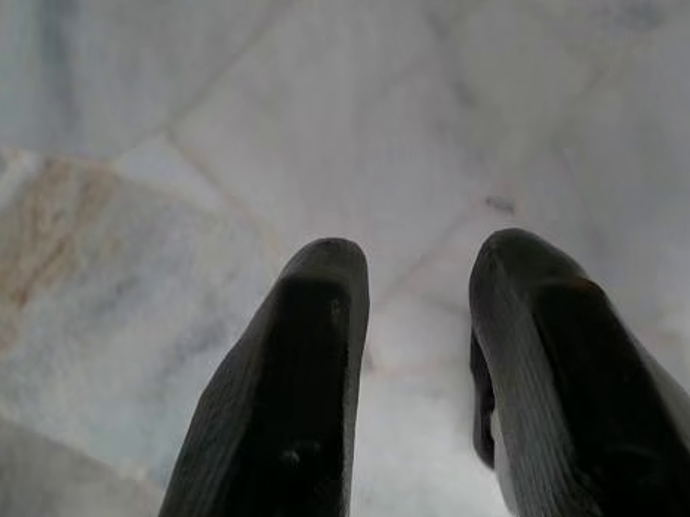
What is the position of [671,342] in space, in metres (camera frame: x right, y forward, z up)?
(0.357, 0.647, -0.092)

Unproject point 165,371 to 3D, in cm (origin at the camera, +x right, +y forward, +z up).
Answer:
(-20.7, 71.9, -12.9)

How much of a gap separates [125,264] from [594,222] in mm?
535

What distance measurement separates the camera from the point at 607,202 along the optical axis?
0.64m

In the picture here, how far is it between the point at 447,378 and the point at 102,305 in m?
0.41

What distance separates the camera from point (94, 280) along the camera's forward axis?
72.7 centimetres

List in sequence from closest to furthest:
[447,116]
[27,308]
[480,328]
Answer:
[480,328], [447,116], [27,308]

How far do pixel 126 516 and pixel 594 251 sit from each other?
615mm

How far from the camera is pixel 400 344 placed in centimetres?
67.8

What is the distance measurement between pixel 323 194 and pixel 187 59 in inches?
8.90

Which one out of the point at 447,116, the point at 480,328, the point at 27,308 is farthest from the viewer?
the point at 27,308

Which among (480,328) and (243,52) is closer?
(480,328)

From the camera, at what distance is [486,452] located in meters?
0.59

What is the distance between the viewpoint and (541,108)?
25.46 inches

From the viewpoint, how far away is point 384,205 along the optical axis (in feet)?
2.22

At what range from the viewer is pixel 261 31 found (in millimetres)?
688

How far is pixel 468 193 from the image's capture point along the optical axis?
26.05 inches

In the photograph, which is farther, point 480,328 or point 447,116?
point 447,116

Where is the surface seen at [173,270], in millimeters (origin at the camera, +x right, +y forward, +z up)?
(-196, 712, -13)

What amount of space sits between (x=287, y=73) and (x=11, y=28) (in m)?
0.36

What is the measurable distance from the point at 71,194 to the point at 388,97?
390 millimetres

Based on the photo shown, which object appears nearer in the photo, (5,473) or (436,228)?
(436,228)

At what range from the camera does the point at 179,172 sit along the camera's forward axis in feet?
2.31
